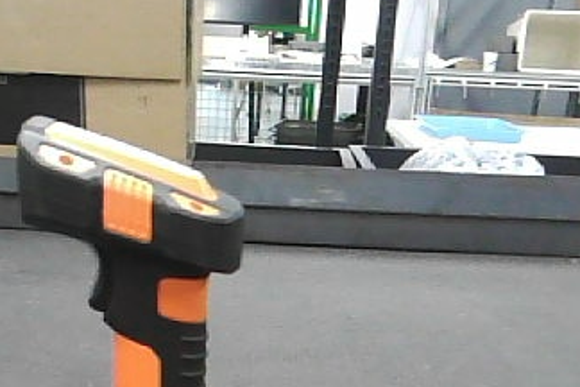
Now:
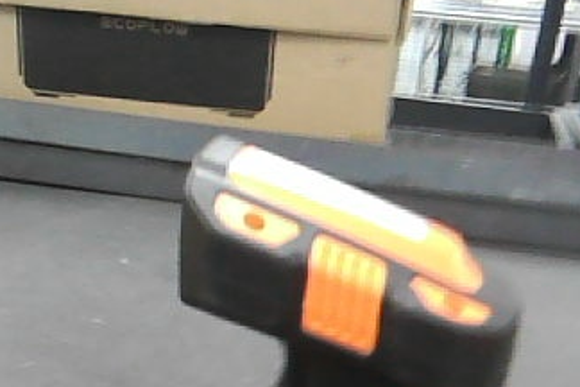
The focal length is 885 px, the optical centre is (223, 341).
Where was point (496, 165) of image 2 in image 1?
[277, 179]
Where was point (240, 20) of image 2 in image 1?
[52, 69]
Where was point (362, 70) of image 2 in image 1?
[160, 107]
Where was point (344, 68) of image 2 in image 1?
[146, 107]
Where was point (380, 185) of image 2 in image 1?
hidden
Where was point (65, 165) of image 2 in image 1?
out of view
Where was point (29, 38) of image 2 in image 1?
out of view
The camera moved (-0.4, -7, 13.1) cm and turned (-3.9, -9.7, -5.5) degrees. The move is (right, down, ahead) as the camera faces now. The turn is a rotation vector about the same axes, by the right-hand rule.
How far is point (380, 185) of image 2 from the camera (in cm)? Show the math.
Match in image 1: hidden, so can't triangulate
Estimated depth ≈ 83.1 cm
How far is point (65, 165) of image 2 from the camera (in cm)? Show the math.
Match in image 1: out of view, so can't triangulate
Estimated depth ≈ 90.4 cm
